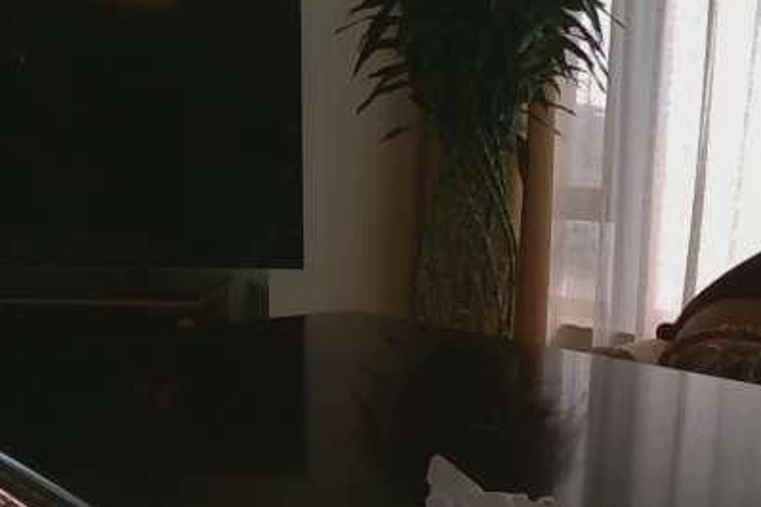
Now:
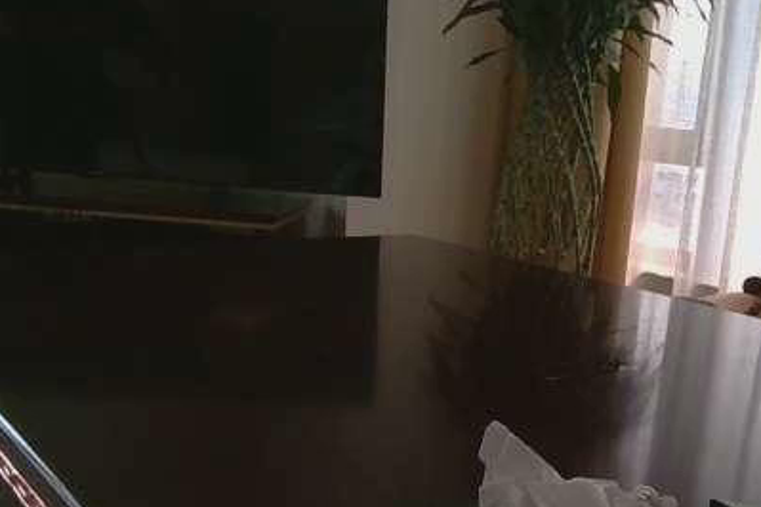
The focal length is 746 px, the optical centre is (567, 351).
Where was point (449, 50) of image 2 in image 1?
[363, 127]
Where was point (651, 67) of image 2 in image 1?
[557, 135]
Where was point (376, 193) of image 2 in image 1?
[299, 266]
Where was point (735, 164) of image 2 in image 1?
[641, 219]
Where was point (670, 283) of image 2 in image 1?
[589, 333]
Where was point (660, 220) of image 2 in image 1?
[576, 274]
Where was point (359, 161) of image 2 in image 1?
[281, 235]
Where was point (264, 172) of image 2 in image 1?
[185, 251]
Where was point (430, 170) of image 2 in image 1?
[350, 239]
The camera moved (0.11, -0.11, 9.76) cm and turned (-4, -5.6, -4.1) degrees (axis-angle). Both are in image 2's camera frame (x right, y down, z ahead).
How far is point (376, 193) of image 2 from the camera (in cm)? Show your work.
Match in image 1: (299, 266)
Lens distortion: small
With the camera's turn undone = (299, 266) rotated by (4, 5.6, 4.1) degrees = (385, 200)
Shift in x = 385 - 376 = 9 px, too small to triangulate
Estimated depth ~ 227.0 cm
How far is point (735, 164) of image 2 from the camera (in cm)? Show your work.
Match in image 1: (641, 219)
Lens distortion: small
With the camera's turn undone = (641, 219) rotated by (4, 5.6, 4.1) degrees = (729, 171)
Shift in y = 171 - 164 = 7 px, too small to triangulate
Estimated depth ~ 244.6 cm
